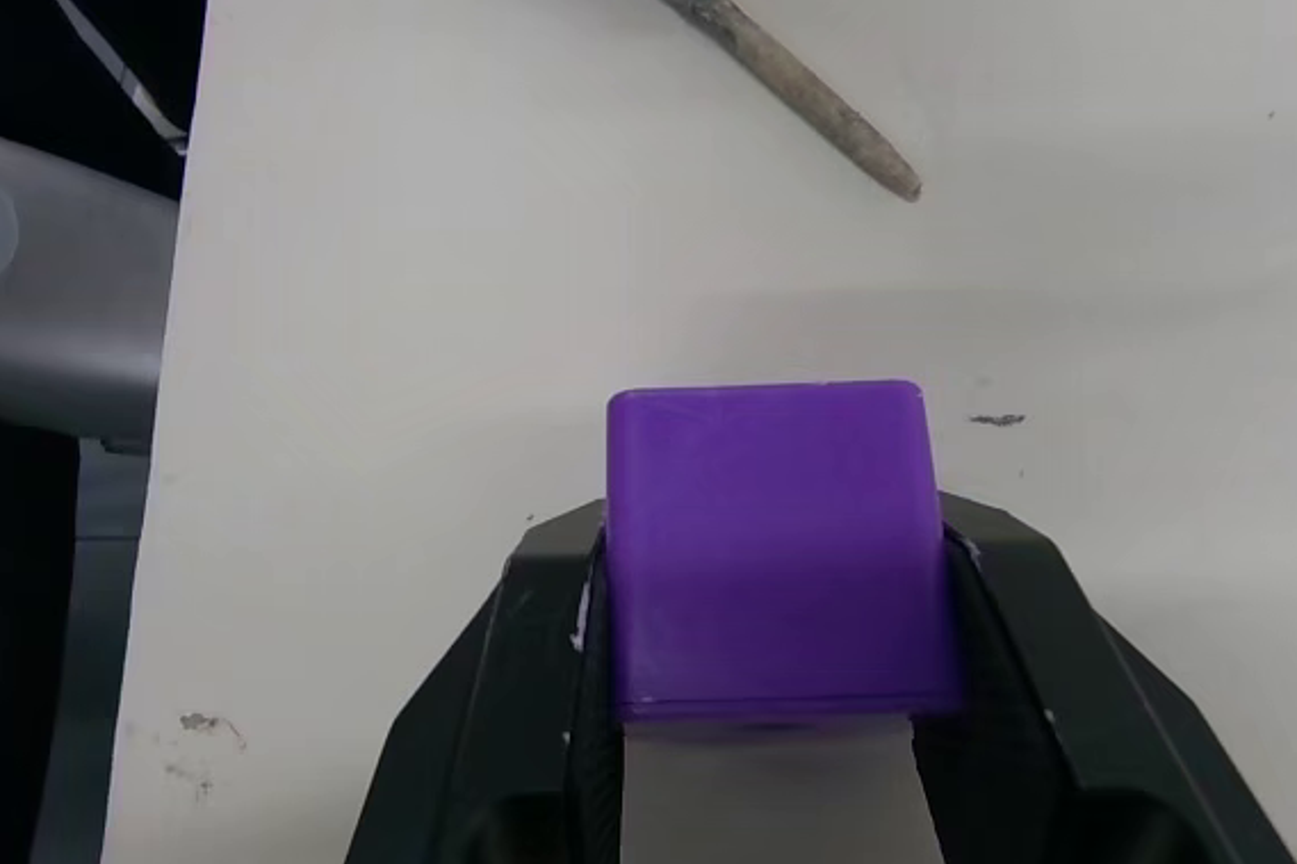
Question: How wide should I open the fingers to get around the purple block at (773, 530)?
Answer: 0.028 metres

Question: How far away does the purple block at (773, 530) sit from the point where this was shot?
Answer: 0.077 metres

